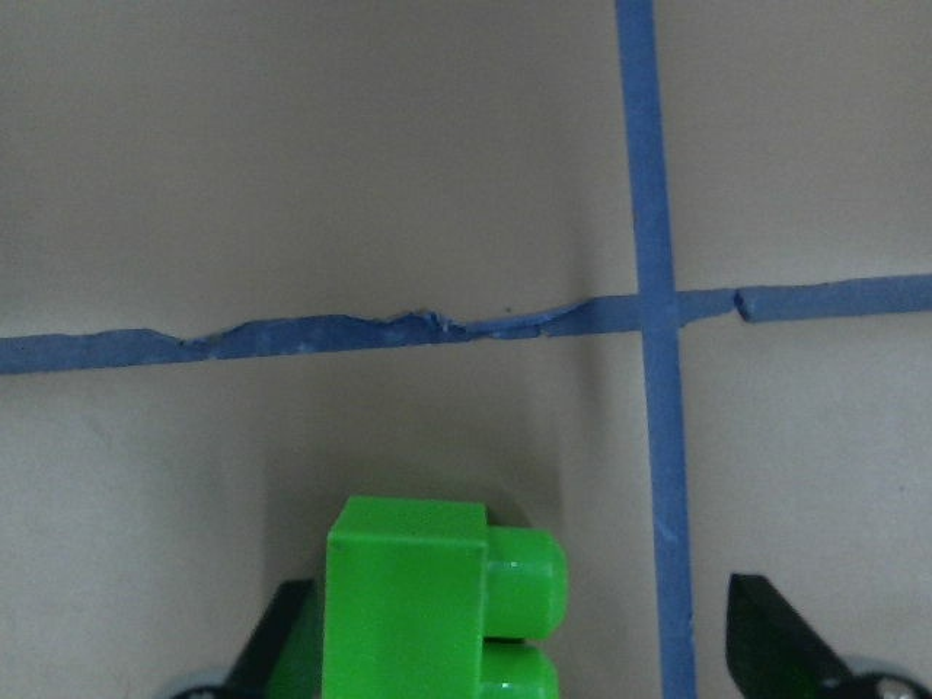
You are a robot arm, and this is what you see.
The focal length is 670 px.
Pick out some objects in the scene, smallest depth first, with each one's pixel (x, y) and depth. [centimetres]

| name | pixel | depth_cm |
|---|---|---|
| green toy block | [425, 599] | 15.6 |
| blue tape | [893, 294] | 18.3 |
| blue tape | [693, 306] | 18.4 |
| blue tape | [660, 315] | 18.4 |
| blue tape | [310, 334] | 18.5 |

